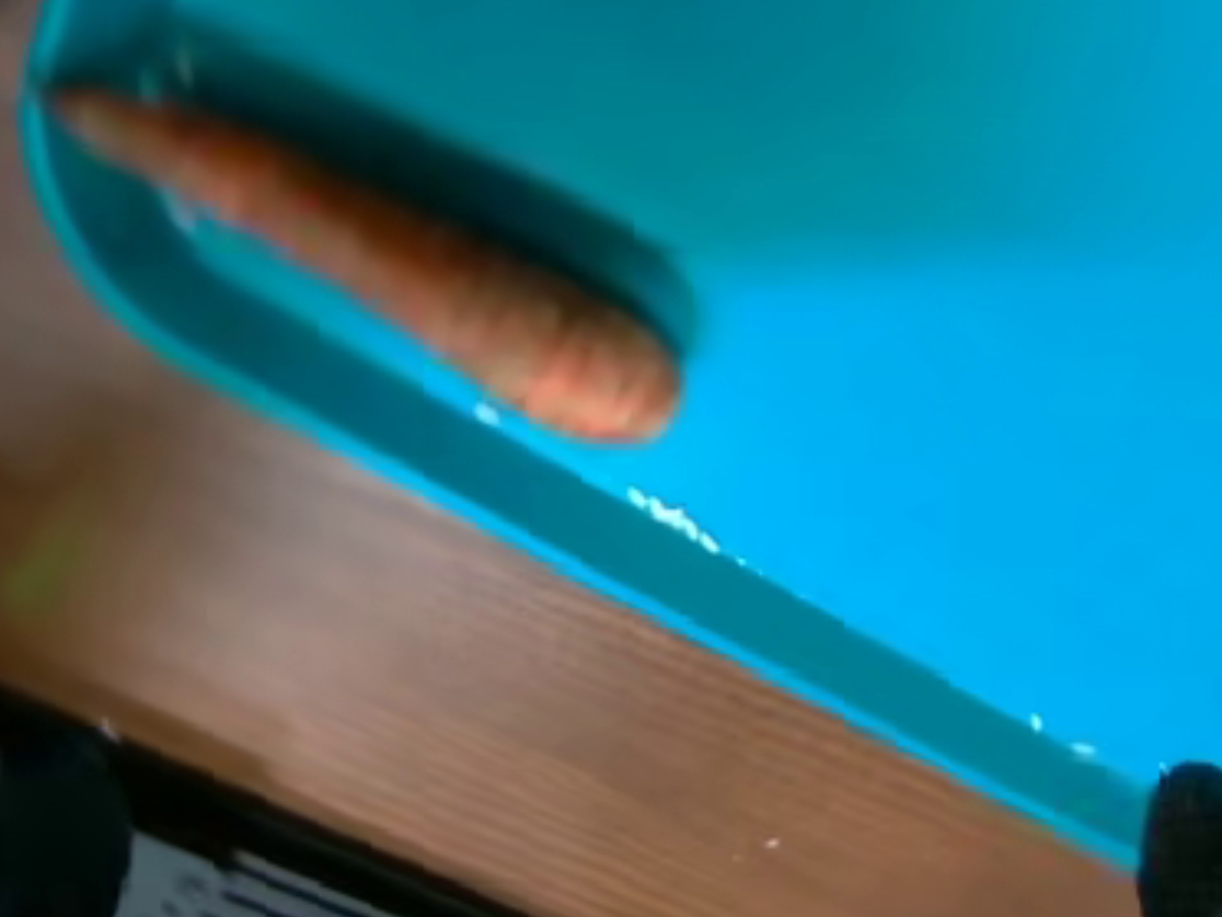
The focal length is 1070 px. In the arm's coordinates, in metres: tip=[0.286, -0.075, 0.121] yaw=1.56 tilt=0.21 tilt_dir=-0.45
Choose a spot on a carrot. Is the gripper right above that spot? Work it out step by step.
Carrot: pixel (563, 356)
Where the gripper would land: (698, 188)
Offset right in the picture: about -0.023 m
Offset up in the picture: about -0.025 m
Picture right, in the arm's axes = (cos(yaw), sin(yaw)) = (cos(1.56), sin(1.56)) = (0.011, 1.000)
Picture up, in the arm's axes = (-sin(yaw), cos(yaw)) = (-1.000, 0.011)
Move = offset right * picture right + offset up * picture up = -0.023 * (0.011, 1.000) + (-0.025) * (-1.000, 0.011) = (0.025, -0.023) m
Goal = tip + move = (0.286, -0.075) + (0.025, -0.023) = (0.311, -0.098) m
Length of the move = sqrt(0.025^2 + (-0.023)^2) = 0.034 m
Lined up (within 0.02 m)? 0.034 >= 0.02, so no
